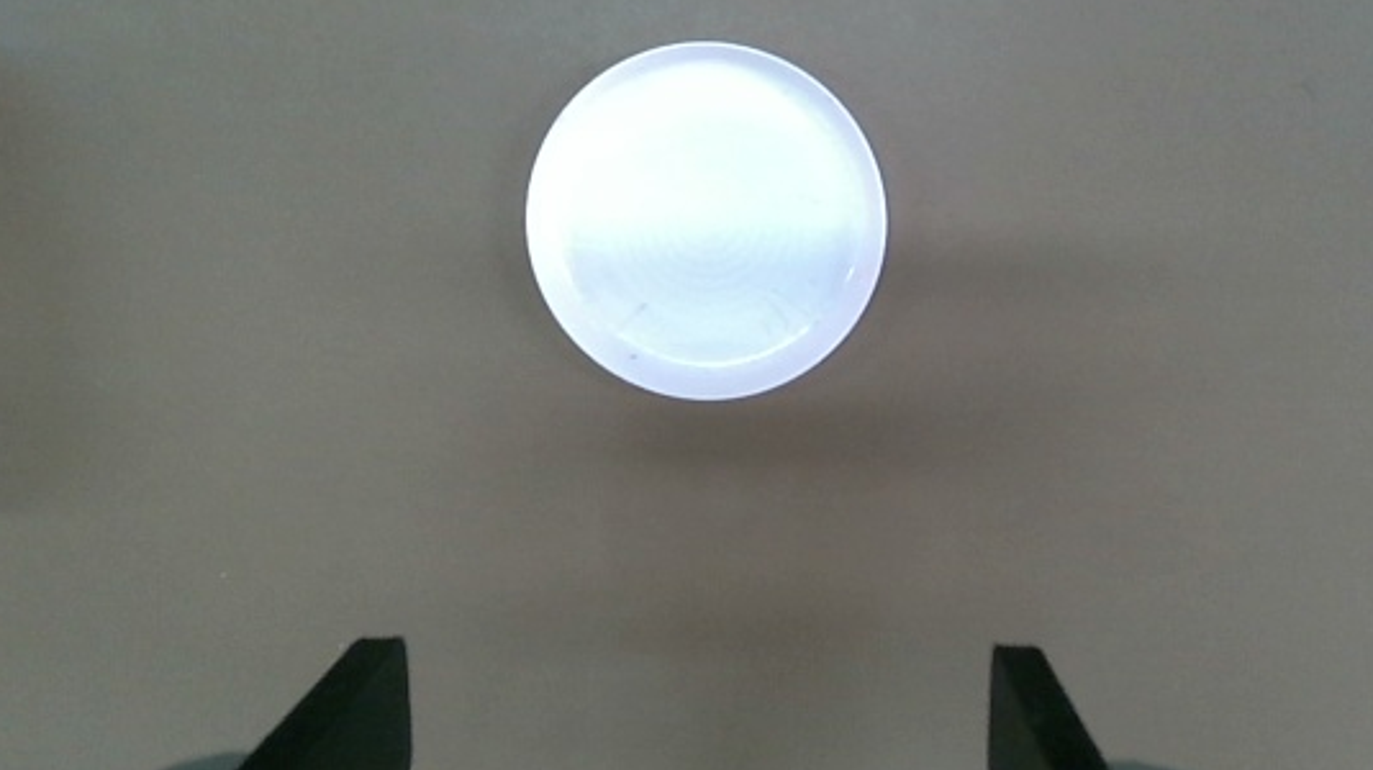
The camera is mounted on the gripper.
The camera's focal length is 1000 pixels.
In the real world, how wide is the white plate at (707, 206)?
7.1 inches
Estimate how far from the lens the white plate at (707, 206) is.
20.2 inches
